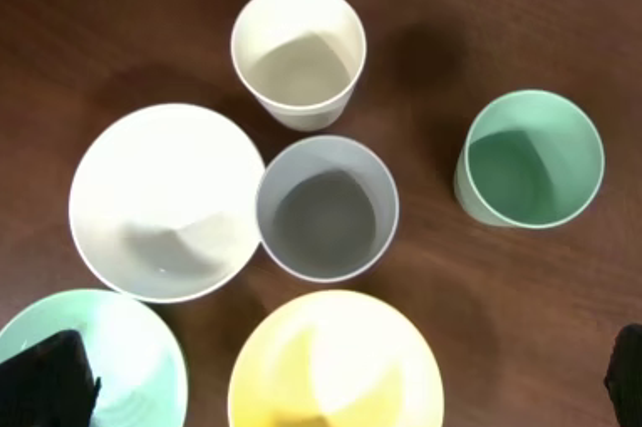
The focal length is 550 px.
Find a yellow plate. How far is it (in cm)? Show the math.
Location: (334, 384)
Edges: (232, 378), (440, 378)
Size in the image = 440 - 232 = 208 px
Physical size ≈ 11.9 cm
Depth = focal length · physical size / size in the image = 550 · 11.9 / 208 = 31.5 cm
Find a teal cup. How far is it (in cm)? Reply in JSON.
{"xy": [532, 158], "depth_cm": 37.1}
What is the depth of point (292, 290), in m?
0.36
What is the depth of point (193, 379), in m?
0.35
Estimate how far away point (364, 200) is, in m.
0.37
